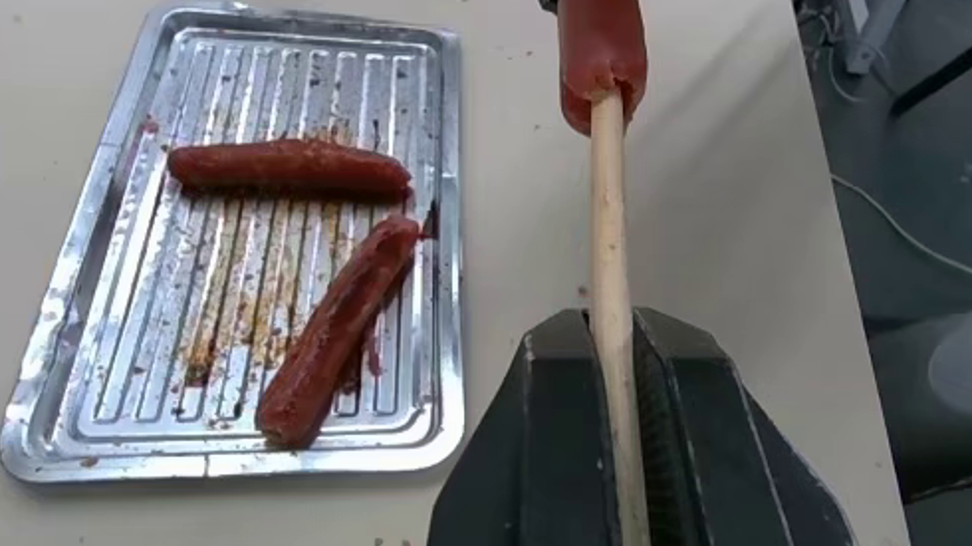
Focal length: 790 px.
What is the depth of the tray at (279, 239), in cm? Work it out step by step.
Physical size: about 13.7 cm
Edge pixels: (66, 242), (458, 237)
Apparent size = sqrt((458 - 66)^2 + (242 - 237)^2) = 392 px
Distance = focal length * physical size / apparent size = 790 * 13.7 / 392 = 27.6 cm
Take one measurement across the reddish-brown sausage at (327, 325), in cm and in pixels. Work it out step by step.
Physical size: about 1.9 cm
Edge pixels: (310, 315), (360, 343)
Apparent size = sqrt((360 - 310)^2 + (343 - 315)^2) = 57 px
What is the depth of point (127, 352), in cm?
25.0
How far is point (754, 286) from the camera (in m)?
0.290
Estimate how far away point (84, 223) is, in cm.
27.5
